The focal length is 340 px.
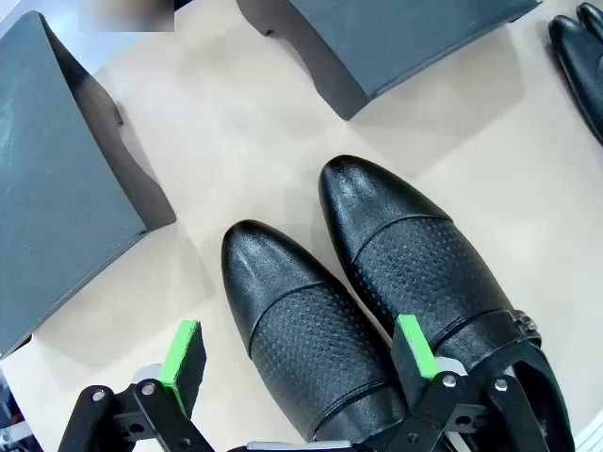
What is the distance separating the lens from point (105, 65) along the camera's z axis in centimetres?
30.0

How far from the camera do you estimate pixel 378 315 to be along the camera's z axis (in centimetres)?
20.2

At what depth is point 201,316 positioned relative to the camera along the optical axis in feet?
0.84

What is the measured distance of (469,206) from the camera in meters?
0.25

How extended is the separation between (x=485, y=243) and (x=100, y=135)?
0.30 metres

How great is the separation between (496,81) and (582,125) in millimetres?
106

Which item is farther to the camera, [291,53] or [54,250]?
[291,53]

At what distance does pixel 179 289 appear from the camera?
0.26 metres

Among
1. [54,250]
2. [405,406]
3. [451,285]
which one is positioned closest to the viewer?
[405,406]

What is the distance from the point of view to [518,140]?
0.25m

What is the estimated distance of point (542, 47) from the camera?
0.26m

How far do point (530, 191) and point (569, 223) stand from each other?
0.05 metres

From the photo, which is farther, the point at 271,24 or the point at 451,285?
the point at 271,24

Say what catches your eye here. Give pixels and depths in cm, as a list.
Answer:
- stand [57, 180]: 19.9 cm

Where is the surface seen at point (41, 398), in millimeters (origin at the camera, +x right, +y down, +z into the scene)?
(-283, 183, 262)

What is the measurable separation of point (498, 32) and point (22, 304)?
0.50 m

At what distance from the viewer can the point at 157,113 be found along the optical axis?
0.932 ft

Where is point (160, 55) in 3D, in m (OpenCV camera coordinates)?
(-0.142, -0.179, 0.295)
